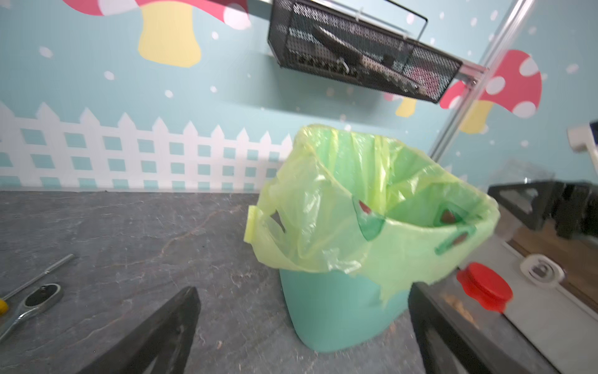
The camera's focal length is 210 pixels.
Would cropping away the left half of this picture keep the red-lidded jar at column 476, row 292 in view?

Yes.

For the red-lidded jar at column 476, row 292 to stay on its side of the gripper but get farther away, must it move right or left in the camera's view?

Right.

